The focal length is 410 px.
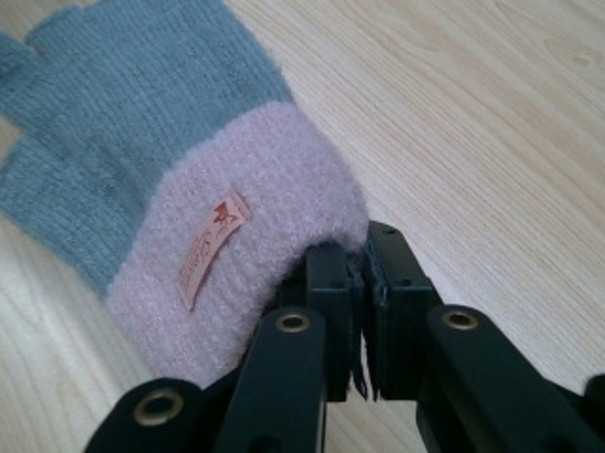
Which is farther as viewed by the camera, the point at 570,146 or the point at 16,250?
the point at 570,146

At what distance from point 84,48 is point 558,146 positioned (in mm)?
215

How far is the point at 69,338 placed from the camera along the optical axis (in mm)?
157

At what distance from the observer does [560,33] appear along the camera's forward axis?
239 mm

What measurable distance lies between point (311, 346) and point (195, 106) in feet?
0.288

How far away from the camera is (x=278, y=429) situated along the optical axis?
0.048m

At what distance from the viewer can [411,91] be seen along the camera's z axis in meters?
0.215

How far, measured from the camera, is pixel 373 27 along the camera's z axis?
0.234 metres

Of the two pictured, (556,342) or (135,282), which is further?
(556,342)

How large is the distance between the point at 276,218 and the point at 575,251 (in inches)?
6.30

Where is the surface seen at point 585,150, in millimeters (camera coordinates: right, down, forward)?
(145, -39, 205)

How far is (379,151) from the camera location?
19.8 cm

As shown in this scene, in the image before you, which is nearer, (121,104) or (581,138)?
(121,104)

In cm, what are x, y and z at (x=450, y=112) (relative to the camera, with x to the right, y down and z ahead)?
(7.7, -5.9, 21.1)

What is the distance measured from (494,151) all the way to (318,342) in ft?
0.579

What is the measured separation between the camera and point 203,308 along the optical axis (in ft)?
0.304

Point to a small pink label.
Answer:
(212,246)

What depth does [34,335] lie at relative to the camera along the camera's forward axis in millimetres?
157

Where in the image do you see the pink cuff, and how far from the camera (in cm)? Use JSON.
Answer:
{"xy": [246, 255], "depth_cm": 8.7}
